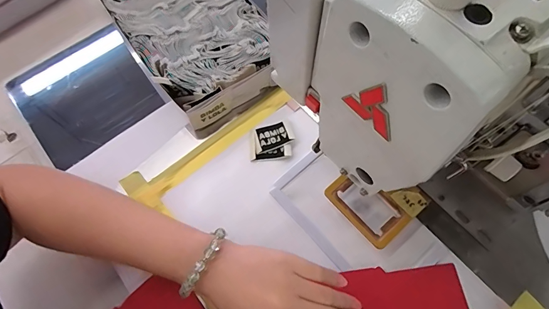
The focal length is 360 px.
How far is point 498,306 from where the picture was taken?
34.8 centimetres

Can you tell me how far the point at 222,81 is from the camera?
42.0 centimetres

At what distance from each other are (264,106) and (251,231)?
155 mm

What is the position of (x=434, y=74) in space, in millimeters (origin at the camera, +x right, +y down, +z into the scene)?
(73, -37, 163)

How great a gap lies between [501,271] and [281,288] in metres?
0.235

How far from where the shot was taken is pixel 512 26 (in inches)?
6.35

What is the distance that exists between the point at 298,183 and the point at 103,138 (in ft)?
0.797

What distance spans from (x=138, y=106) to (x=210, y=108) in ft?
0.346

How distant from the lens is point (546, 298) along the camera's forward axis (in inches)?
13.78

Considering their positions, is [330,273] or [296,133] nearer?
[330,273]

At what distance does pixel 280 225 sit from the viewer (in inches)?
15.29

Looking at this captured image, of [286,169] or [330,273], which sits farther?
[286,169]

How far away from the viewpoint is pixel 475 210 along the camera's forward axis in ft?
1.154

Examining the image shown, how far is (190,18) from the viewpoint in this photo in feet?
1.515

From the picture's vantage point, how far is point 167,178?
408 mm

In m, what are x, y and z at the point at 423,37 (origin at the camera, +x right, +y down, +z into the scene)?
(0.067, -0.053, 0.158)

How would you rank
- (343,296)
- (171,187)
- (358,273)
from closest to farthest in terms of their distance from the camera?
(343,296) < (358,273) < (171,187)

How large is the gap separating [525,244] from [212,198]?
327mm

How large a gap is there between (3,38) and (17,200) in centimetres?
36.0

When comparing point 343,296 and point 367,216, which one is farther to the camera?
point 367,216

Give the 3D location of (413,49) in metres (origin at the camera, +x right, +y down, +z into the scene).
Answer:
(0.064, -0.048, 0.162)

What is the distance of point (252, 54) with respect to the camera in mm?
435

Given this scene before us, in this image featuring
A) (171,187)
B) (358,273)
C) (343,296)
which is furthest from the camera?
(171,187)
